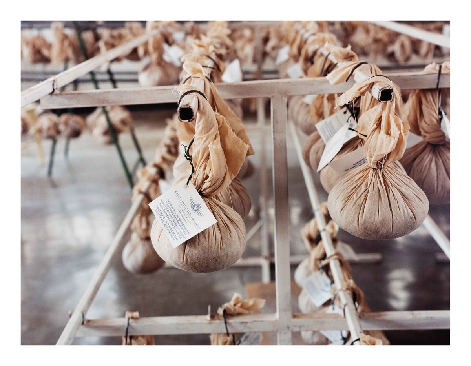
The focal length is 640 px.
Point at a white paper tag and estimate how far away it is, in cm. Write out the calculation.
Pixel: (181, 213)
Edge pixels: (163, 193), (199, 232)
Size in the image = √((199 - 163)² + (232 - 193)²) = 53 px
True size ≈ 7.6 cm
Distance from the camera = focal length × true size / size in the image = 640 × 7.6 / 53 = 91.8 cm
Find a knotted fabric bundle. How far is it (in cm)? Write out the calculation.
Pixel: (210, 183)
Edge pixels: (201, 272), (218, 113)
Size in the image = √((218 - 201)² + (272 - 113)²) = 160 px
True size ≈ 22.8 cm
Distance from the camera = focal length × true size / size in the image = 640 × 22.8 / 160 = 91.2 cm
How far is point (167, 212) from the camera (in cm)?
92.0
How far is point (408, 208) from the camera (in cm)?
92.9
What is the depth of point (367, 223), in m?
0.929
